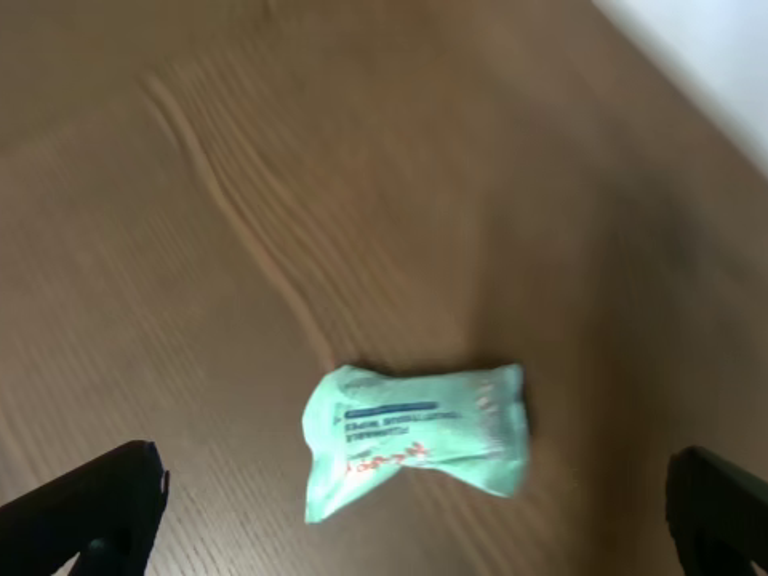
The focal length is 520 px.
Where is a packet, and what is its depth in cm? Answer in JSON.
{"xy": [440, 423], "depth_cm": 26.8}
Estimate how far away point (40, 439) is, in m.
0.295
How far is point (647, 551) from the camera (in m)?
0.297
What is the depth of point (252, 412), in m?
0.306
